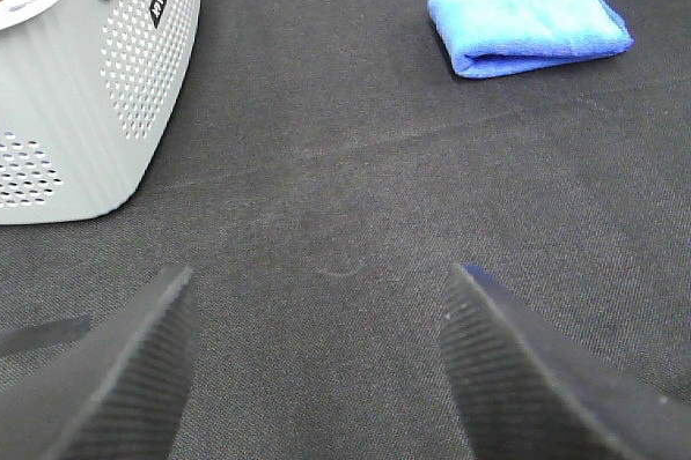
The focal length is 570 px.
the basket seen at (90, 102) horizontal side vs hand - Left.
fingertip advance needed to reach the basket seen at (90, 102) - 27.5 cm.
